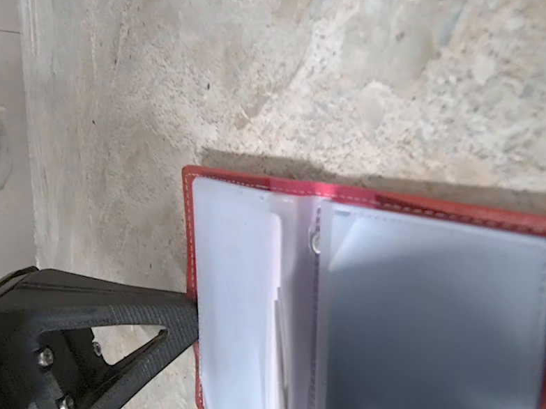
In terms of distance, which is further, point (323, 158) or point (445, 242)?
point (323, 158)

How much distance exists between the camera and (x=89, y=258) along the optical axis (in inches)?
14.50

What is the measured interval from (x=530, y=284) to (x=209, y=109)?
5.52 inches

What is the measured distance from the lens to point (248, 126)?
0.565 ft

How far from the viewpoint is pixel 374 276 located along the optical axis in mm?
116

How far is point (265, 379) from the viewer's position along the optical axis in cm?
15.4

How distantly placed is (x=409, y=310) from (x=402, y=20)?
64 mm

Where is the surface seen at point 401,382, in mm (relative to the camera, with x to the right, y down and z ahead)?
(31, 41, 110)

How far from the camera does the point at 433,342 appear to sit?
102mm

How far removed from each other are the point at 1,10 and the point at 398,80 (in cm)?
57.5

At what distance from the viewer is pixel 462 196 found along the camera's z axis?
0.335 ft

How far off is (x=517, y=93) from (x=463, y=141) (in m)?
0.014

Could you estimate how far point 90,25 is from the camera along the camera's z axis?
0.316 metres

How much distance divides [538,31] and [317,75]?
2.47 inches

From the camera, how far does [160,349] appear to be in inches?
7.71

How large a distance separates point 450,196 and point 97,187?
0.280 metres

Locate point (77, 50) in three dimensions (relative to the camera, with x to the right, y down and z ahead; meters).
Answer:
(-0.136, -0.097, 0.344)

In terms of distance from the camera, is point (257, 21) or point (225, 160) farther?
point (225, 160)

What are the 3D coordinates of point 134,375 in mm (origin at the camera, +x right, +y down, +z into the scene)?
(-60, 70, 198)

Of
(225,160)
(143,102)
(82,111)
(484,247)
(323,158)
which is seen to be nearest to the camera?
(484,247)

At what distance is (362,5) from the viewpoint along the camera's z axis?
12.5 cm

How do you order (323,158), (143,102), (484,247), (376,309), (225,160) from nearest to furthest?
(484,247) → (376,309) → (323,158) → (225,160) → (143,102)

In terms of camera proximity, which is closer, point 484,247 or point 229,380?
point 484,247
